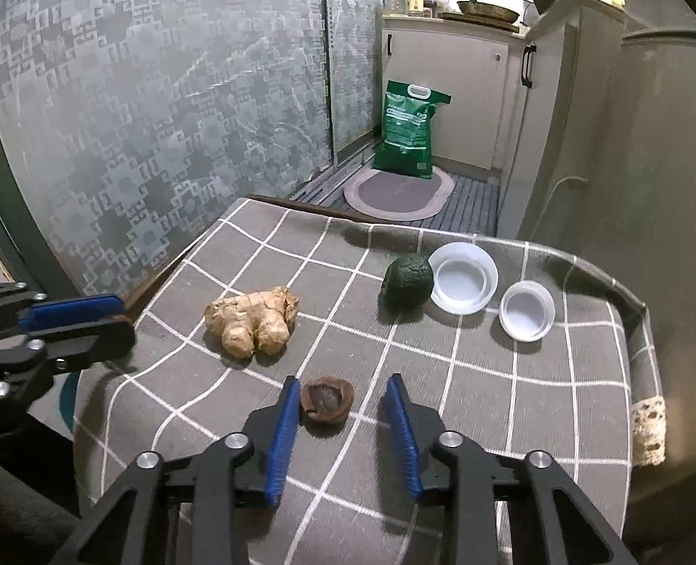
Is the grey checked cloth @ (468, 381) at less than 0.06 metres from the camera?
no
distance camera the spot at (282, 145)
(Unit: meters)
approximately 0.769 metres
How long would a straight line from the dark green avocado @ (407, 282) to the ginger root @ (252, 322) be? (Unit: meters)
approximately 0.077 metres
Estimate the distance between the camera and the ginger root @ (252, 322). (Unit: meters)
approximately 0.136 metres
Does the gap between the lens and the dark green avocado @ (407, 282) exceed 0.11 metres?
yes
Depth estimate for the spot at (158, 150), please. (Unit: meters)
approximately 0.433 metres
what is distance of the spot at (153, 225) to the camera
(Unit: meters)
approximately 0.482 metres
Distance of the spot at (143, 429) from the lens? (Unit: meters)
approximately 0.092 metres
